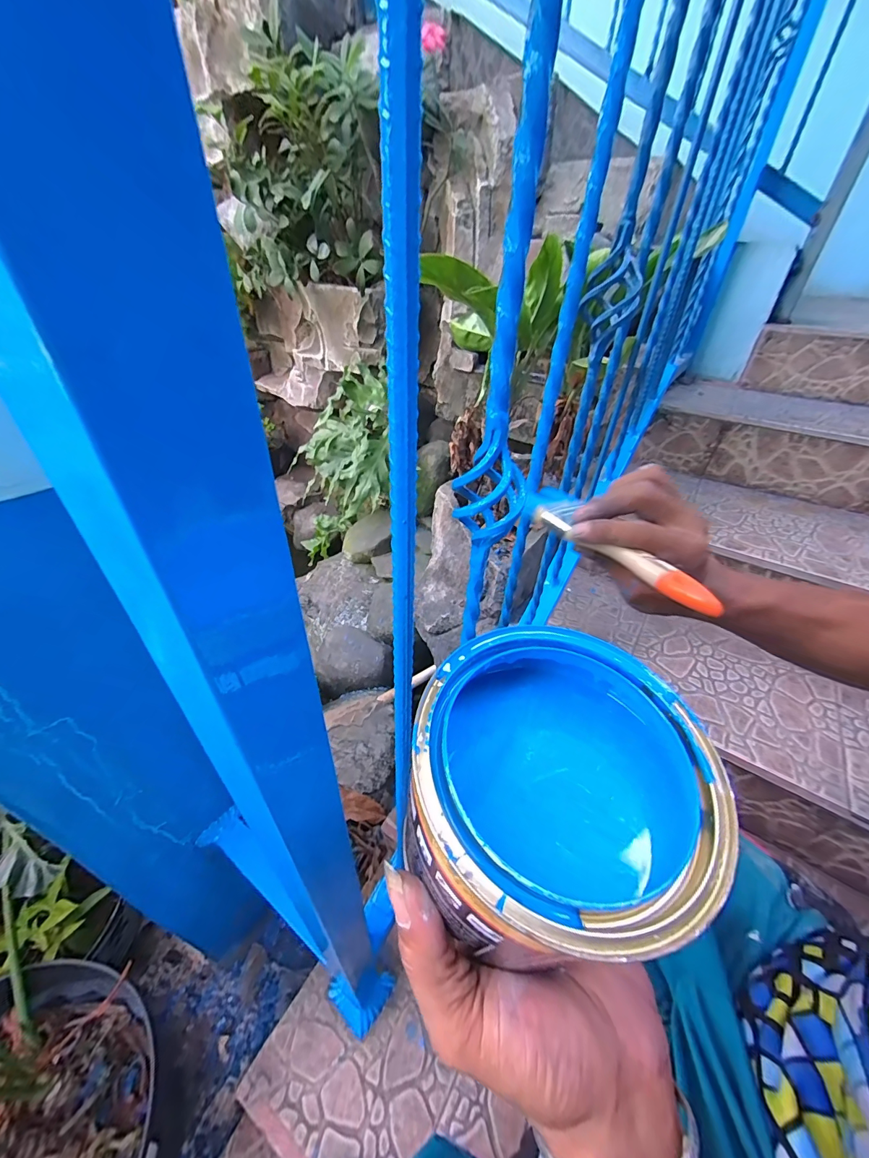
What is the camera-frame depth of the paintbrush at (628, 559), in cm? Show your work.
Edge pixels: (534, 505), (724, 609)
Actual size across the view: about 16.9 cm
Apparent size = sqrt((724 - 534)^2 + (609 - 505)^2) = 217 px
Focal length: about 410 px
Depth = focal length * actual size / apparent size = 410 * 16.9 / 217 = 31.9 cm
